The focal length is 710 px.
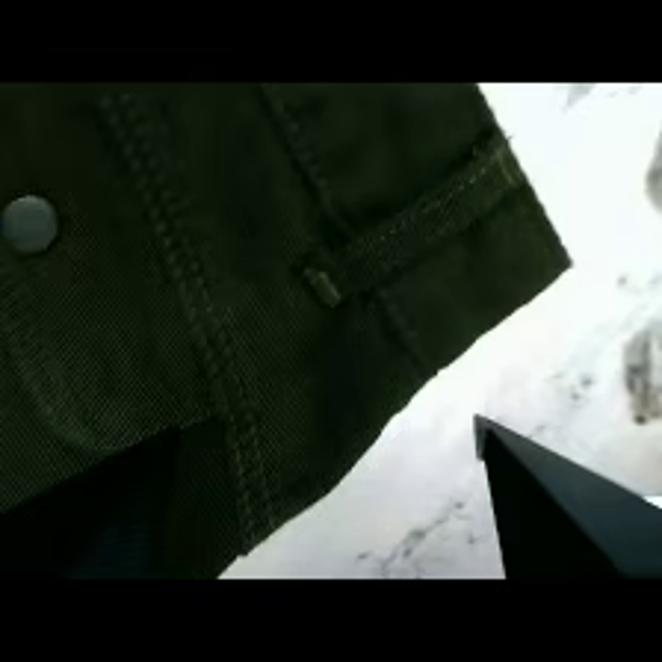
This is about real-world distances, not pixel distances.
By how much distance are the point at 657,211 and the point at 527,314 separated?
3.9 cm

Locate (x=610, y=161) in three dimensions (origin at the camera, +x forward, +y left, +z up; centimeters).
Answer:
(16.9, -7.2, 4.3)

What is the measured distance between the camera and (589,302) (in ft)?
0.592

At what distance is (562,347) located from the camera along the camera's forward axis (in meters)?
0.185

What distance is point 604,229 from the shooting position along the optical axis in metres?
0.174

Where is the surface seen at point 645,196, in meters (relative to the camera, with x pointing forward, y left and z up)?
(0.171, -0.081, 0.035)

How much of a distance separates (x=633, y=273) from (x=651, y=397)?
0.111 feet

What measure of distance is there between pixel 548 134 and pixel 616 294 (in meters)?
0.044

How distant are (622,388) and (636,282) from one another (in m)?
0.029

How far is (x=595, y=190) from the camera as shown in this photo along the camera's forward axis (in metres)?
0.172

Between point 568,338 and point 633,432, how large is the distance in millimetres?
32

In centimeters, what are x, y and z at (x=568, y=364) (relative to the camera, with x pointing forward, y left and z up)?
(18.6, -6.8, -0.6)

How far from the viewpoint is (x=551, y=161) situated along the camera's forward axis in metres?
0.171

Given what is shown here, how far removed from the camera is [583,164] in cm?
17.0

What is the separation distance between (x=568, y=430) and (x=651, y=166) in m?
0.070

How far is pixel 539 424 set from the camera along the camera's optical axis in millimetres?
193

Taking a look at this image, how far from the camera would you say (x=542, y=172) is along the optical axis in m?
0.172

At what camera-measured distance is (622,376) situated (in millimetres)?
185
